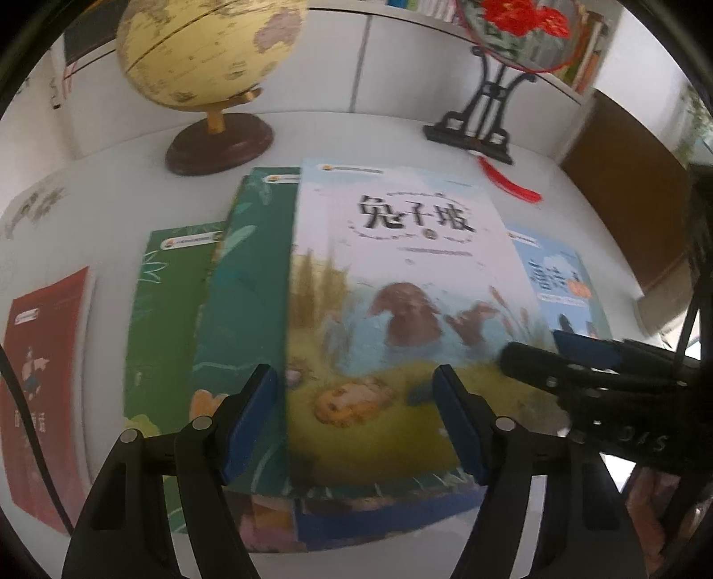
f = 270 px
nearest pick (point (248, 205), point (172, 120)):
point (248, 205)
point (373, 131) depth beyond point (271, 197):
5.7 inches
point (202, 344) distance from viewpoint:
4.9 inches
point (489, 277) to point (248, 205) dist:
6.8 inches
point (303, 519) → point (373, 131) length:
16.1 inches
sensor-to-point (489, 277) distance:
6.6 inches
